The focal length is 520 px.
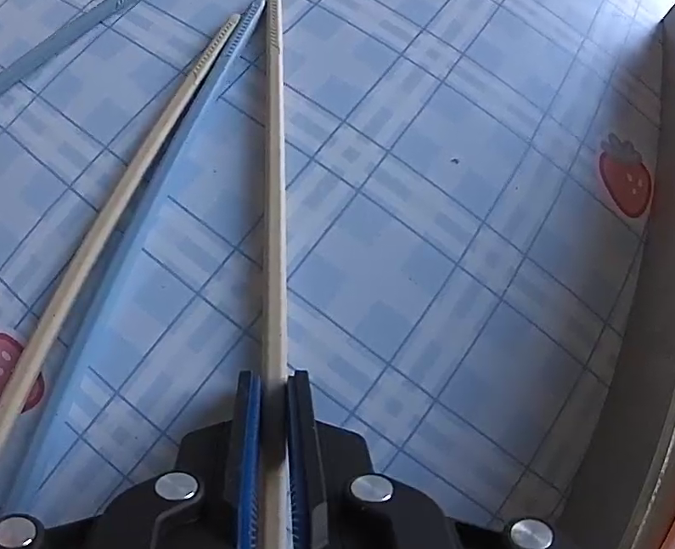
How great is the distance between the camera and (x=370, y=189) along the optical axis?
149 mm

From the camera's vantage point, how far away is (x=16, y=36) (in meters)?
0.148

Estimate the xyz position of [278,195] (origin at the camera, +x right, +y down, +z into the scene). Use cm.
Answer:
(-1.6, -2.2, 14.2)

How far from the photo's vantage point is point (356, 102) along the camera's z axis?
15.5 cm

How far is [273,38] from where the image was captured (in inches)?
6.11

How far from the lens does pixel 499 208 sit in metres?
0.153

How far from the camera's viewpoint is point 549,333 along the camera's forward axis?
0.145m

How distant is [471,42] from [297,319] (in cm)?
11.4

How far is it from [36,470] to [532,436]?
13.6cm

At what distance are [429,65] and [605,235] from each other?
0.081 m

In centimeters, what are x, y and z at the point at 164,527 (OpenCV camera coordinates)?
(-2.6, 4.0, 7.1)

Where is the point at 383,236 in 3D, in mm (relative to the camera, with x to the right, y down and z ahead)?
(13, -10, 146)

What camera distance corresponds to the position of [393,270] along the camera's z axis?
14.4 cm

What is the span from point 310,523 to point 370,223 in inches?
3.48

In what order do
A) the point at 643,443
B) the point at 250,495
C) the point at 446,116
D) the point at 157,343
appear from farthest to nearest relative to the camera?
the point at 446,116 → the point at 157,343 → the point at 643,443 → the point at 250,495

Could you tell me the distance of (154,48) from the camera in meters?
0.153

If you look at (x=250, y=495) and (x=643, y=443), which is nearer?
(x=250, y=495)

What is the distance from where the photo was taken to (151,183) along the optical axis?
139 mm

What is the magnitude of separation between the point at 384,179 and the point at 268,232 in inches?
1.48

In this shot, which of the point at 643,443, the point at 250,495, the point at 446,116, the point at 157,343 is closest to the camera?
the point at 250,495

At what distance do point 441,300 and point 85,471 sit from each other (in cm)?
10.7

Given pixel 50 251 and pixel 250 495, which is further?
pixel 50 251

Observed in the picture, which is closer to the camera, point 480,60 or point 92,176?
point 92,176
